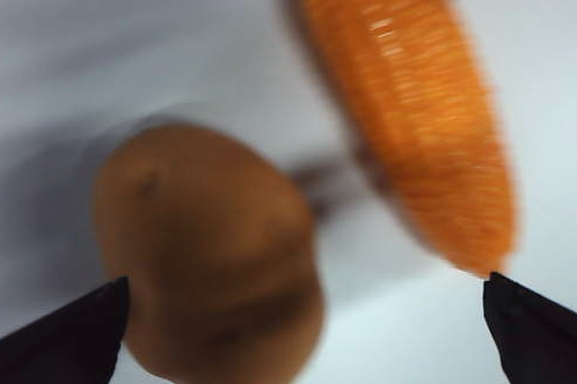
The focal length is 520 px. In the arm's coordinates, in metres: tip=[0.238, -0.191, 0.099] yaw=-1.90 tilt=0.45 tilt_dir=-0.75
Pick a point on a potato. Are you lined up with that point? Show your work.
Potato: pixel (213, 279)
Where the gripper would land: (290, 279)
Error right in the image ≈ -0.023 m
Error up in the image ≈ 0.002 m
Image right, in the arm's axes = (cos(yaw), sin(yaw)) = (cos(-1.90), sin(-1.90)) = (-0.323, -0.946)
Image up, in the arm's axes = (-sin(yaw), cos(yaw)) = (0.946, -0.323)
Move = error right × image right + error up × image up = -0.023 × (-0.323, -0.946) + 0.002 × (0.946, -0.323) = (0.009, 0.021) m
New position = tip + move = (0.238, -0.191) + (0.009, 0.021) = (0.247, -0.170) m
Distance to move = √(0.009² + 0.021²) = 0.023 m
Lined up (within 0.02 m)? 0.023 ≥ 0.02, so no
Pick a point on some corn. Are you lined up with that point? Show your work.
Corn: pixel (410, 95)
Where the gripper would land: (290, 279)
Error right in the image ≈ 0.042 m
Error up in the image ≈ 0.060 m
Image right, in the arm's axes = (cos(yaw), sin(yaw)) = (cos(-1.90), sin(-1.90)) = (-0.323, -0.946)
Image up, in the arm's axes = (-sin(yaw), cos(yaw)) = (0.946, -0.323)
Move = error right × image right + error up × image up = 0.042 × (-0.323, -0.946) + 0.060 × (0.946, -0.323) = (0.043, -0.059) m
New position = tip + move = (0.238, -0.191) + (0.043, -0.059) = (0.281, -0.250) m
Distance to move = √(0.043² + (-0.059)²) = 0.073 m
Lined up (within 0.02 m)? 0.073 ≥ 0.02, so no
